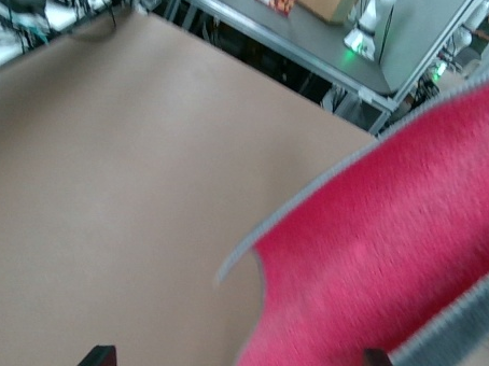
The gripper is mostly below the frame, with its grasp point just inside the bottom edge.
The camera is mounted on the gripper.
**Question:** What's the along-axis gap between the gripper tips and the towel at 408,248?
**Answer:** roughly 4.7 cm

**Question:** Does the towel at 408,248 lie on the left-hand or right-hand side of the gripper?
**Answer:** right

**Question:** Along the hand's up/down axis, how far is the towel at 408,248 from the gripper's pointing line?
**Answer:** up: 3.3 cm

